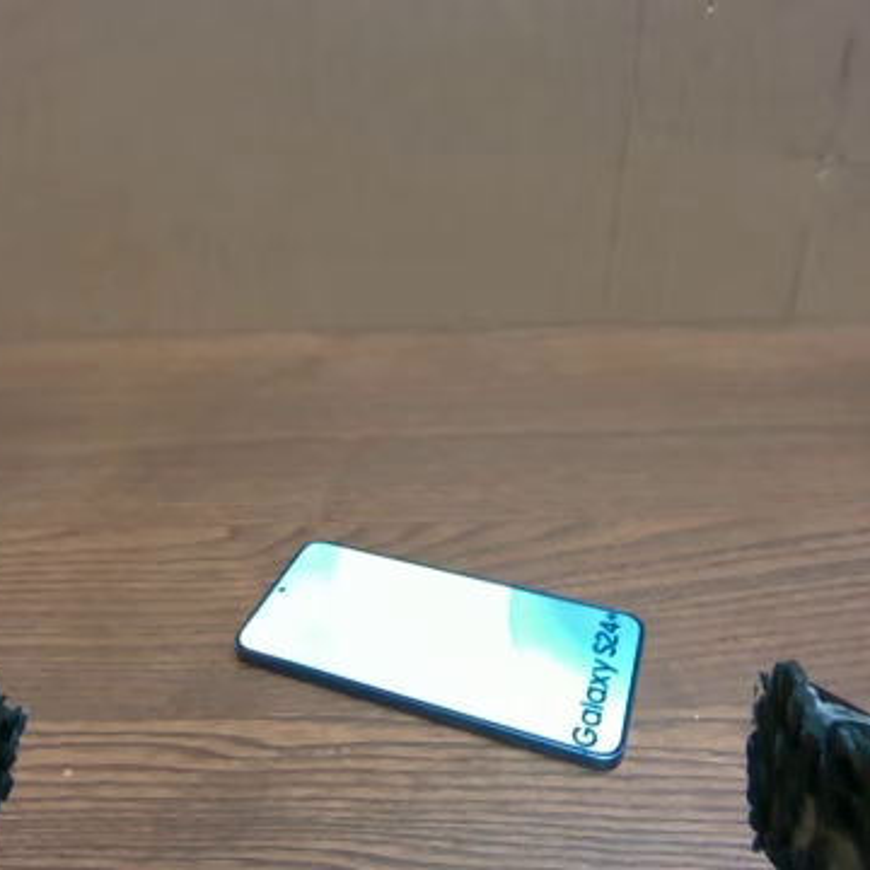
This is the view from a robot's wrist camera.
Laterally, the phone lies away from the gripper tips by 41 mm right.
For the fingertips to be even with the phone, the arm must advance 172 mm.
